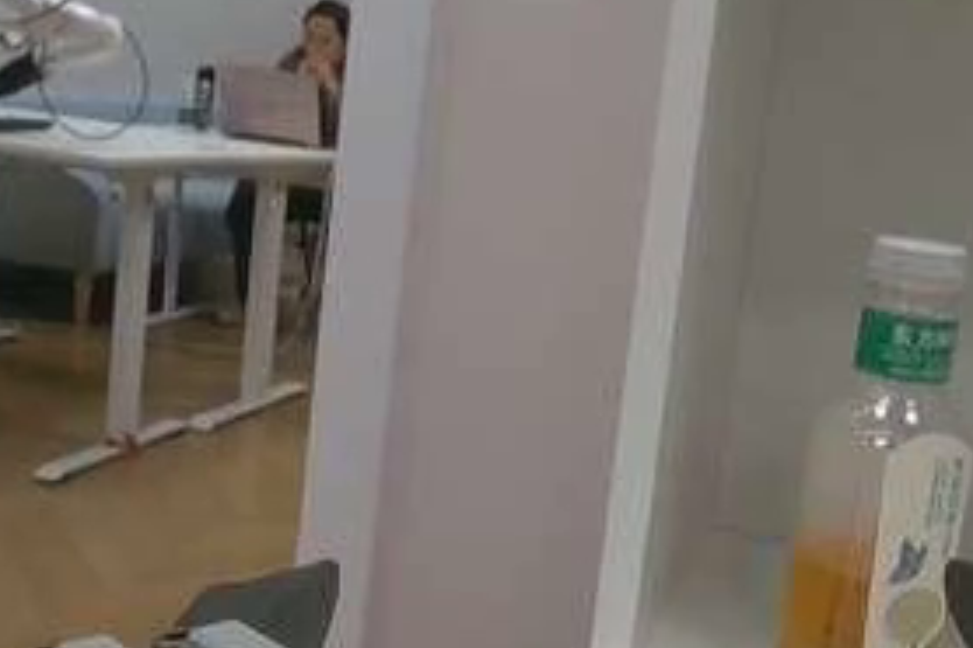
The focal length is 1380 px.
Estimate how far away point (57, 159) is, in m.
3.030
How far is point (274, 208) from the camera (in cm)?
374.7
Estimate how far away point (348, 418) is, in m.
0.878
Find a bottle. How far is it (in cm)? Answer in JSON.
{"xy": [869, 639], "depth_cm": 56.7}
